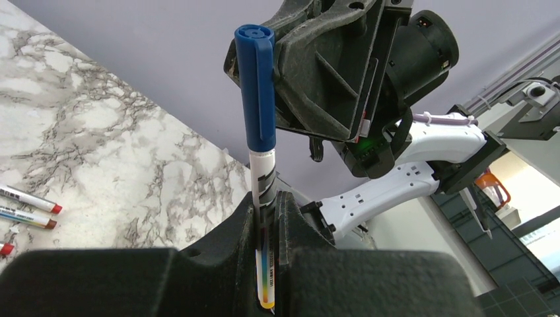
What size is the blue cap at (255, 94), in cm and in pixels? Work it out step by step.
Physical size ≈ 4.2 cm
Edges: (254, 25), (256, 151)
Size in pixels = √((256 − 254)² + (151 − 25)²) = 126 px
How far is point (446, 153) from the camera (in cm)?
39.2
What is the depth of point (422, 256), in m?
0.034
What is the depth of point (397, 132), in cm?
30.5
